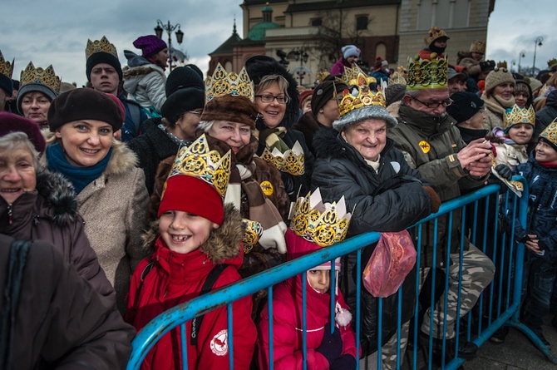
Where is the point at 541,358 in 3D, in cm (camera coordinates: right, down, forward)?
(234, 154, 364)

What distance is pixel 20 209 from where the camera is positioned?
5.43 ft

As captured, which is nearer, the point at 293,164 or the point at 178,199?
the point at 178,199

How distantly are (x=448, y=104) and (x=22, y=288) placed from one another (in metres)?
3.62

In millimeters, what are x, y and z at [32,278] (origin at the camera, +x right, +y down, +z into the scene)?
(-655, 248, 1094)

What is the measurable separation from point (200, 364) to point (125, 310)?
2.21ft

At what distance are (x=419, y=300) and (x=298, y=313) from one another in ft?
5.35

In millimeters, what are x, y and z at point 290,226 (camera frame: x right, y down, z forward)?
(79, 272, 2688)

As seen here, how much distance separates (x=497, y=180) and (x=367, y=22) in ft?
186

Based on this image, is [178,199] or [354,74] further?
[354,74]

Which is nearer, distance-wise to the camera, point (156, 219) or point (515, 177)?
point (156, 219)

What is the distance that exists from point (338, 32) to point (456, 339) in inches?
2212

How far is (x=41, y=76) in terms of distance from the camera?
4016 mm

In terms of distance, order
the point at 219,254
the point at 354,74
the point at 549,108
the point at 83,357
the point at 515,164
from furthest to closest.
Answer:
the point at 549,108 > the point at 515,164 > the point at 354,74 > the point at 219,254 > the point at 83,357

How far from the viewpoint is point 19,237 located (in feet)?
5.49

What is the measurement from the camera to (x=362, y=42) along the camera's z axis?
181 ft

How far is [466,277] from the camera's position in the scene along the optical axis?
11.1 feet

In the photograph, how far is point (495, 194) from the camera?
379 cm

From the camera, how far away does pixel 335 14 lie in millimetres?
56094

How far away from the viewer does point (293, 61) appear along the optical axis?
52.3 meters

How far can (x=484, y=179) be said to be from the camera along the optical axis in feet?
11.4

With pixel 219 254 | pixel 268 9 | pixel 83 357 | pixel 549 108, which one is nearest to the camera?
pixel 83 357

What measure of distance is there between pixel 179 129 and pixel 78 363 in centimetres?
220
